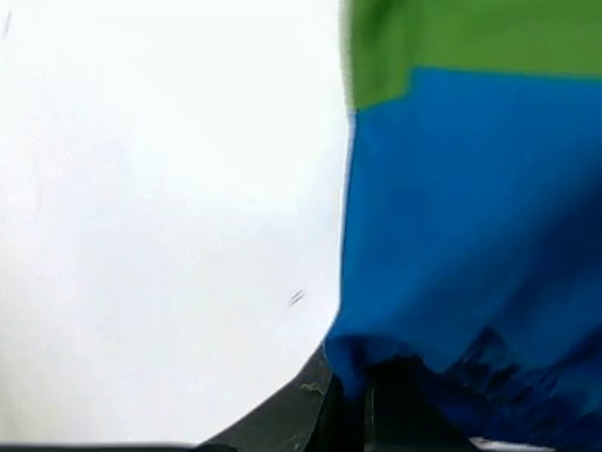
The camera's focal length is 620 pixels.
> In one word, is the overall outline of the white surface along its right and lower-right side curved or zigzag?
Curved
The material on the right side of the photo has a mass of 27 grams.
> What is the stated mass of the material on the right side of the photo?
27 grams
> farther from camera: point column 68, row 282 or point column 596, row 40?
point column 68, row 282
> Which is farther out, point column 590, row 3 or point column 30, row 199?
point column 30, row 199
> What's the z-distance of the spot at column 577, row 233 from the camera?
roughly 157 mm
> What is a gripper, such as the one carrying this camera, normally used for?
It is normally used for grasping and holding objects.
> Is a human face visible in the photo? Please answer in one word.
No
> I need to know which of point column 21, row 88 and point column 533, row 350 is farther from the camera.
point column 21, row 88
